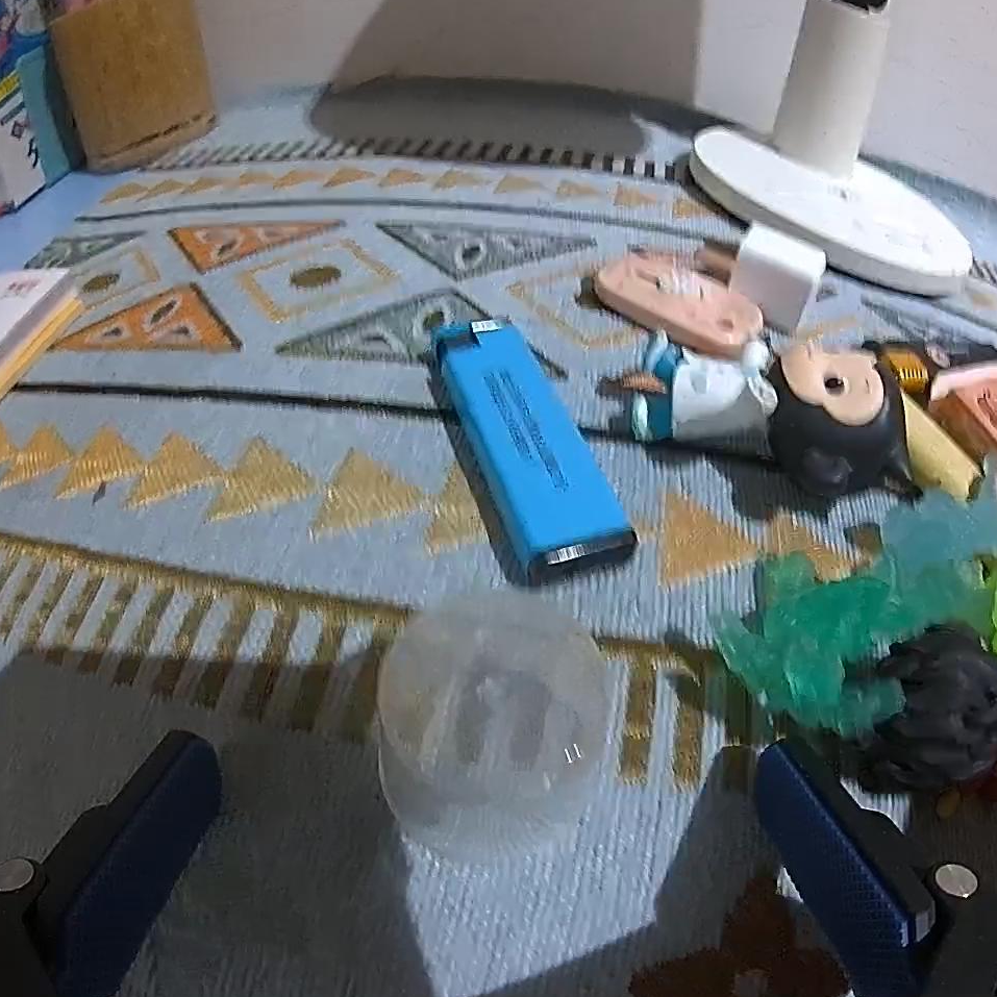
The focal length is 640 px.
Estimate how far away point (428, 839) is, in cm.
10.2
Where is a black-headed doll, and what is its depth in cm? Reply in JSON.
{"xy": [772, 408], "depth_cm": 13.6}
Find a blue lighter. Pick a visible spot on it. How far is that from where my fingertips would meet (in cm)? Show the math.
Where the fingertips would meet: at (481, 722), depth ≈ 13.1 cm
Blue lighter: at (527, 450), depth ≈ 14.2 cm
Ahead = object depth − fingertip depth = 14.2 − 13.1 = 1.1 cm
Right of the fingertips ≈ 1.0 cm
Down from the fingertips ≈ -5.8 cm
Total distance = √(ahead² + right² + down²) = √(1.1² + 1.0² + (-5.8)²) = 6.0 cm
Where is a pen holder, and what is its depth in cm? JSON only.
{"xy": [131, 70], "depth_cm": 24.9}
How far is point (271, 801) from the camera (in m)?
0.108
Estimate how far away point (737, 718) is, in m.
0.119
